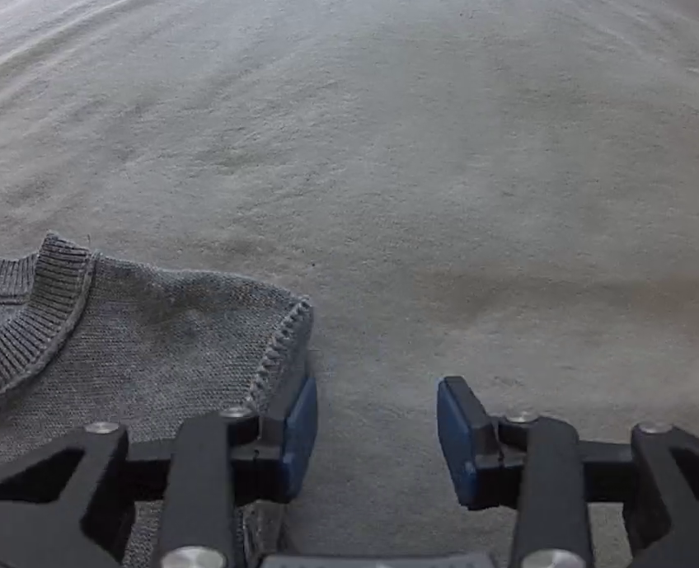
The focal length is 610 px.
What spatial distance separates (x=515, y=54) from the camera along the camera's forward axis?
324 millimetres

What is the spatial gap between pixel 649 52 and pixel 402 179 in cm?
19.9

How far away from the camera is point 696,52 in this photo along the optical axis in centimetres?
32.6

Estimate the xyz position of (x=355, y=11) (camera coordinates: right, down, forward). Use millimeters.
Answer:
(3, -176, 369)

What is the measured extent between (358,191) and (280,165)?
0.040 m

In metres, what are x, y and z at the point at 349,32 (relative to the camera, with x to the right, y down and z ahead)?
(-0.001, -0.152, 0.350)

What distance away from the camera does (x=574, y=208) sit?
0.794ft

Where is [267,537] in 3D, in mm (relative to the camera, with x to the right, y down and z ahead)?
(-22, 67, 151)

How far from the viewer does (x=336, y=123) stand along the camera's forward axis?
0.947 feet

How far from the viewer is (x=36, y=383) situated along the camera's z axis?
194 mm

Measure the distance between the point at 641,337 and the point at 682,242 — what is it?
5.5cm

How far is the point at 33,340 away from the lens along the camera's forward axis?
0.204 m

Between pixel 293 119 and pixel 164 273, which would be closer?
pixel 164 273

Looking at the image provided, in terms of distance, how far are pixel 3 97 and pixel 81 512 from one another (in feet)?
1.155

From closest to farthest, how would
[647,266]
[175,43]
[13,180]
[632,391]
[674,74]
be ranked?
[632,391] < [647,266] < [13,180] < [674,74] < [175,43]

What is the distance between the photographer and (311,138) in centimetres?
28.2

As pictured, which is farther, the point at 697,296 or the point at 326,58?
the point at 326,58

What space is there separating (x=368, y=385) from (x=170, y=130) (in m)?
0.174

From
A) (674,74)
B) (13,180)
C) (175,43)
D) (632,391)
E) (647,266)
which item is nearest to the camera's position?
(632,391)

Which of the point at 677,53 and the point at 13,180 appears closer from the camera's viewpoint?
the point at 13,180

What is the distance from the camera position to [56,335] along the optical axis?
0.205 meters

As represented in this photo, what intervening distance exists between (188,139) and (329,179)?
79 millimetres

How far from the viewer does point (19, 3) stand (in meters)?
0.432
